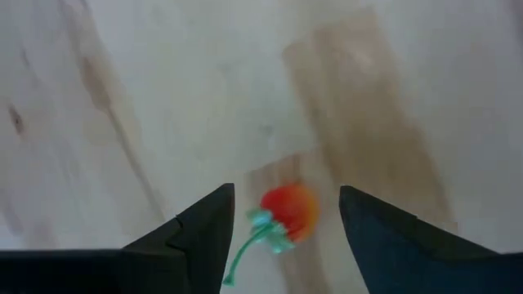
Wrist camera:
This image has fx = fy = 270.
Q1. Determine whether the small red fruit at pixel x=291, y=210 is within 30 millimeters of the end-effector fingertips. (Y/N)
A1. Y

